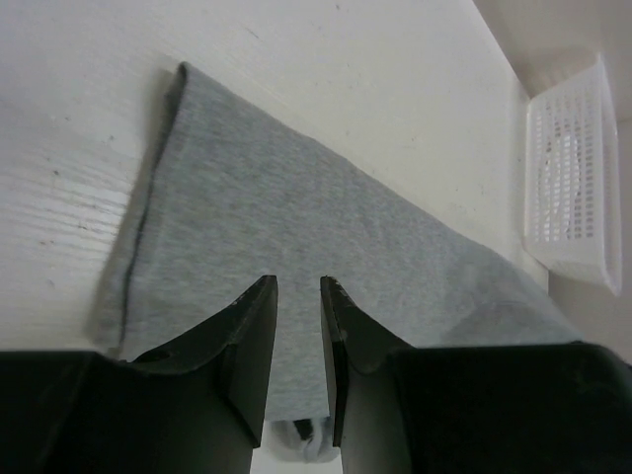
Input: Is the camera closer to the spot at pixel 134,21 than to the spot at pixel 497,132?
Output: yes
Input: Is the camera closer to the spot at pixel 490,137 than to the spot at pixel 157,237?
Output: no
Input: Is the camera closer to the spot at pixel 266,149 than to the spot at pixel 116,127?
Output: no
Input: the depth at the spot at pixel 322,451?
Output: about 254 millimetres
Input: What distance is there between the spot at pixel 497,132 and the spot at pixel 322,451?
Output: about 479 millimetres
